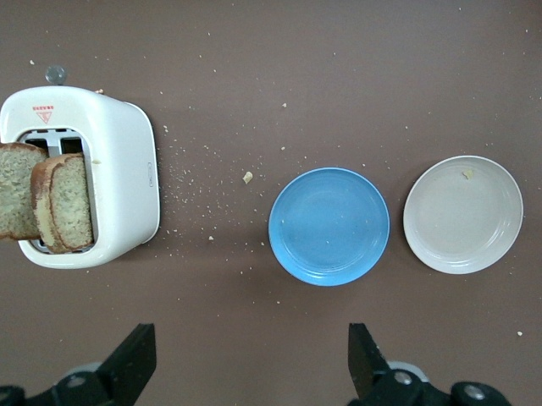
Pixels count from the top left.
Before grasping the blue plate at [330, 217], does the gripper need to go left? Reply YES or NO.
NO.
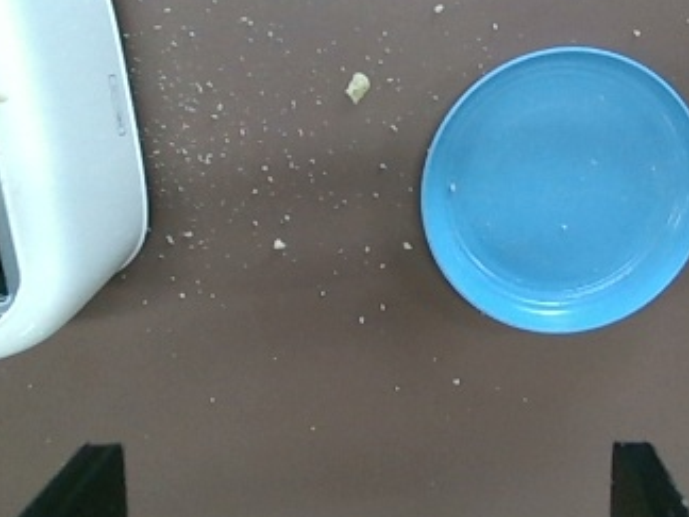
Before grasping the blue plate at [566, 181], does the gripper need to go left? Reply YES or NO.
NO.
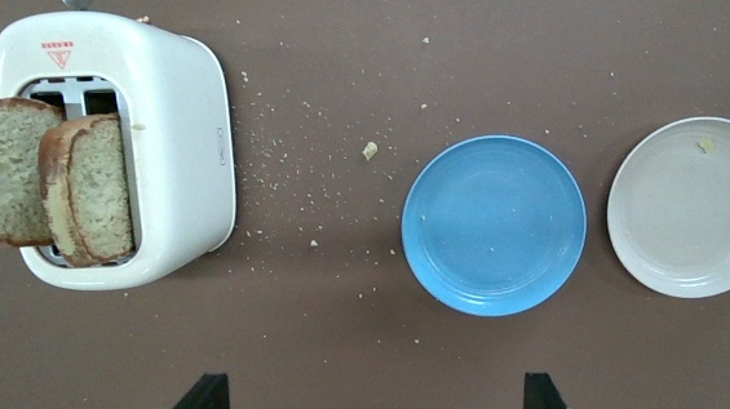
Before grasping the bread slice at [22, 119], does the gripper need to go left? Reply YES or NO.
YES.
